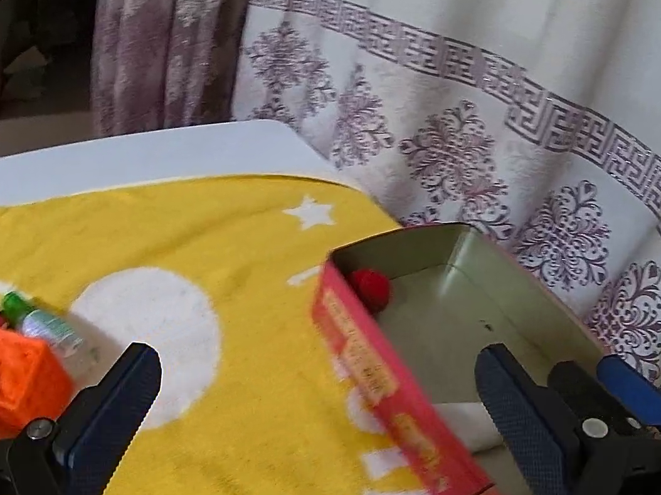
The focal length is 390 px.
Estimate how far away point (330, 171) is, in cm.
51.2
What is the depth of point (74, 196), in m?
0.381
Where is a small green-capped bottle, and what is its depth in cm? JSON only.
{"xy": [46, 327], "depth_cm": 22.2}
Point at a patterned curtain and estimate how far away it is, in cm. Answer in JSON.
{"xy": [500, 45], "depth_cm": 35.6}
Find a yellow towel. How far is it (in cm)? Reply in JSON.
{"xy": [218, 452], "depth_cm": 20.6}
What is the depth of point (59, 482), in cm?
5.3
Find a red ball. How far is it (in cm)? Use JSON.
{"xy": [372, 286], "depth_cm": 29.5}
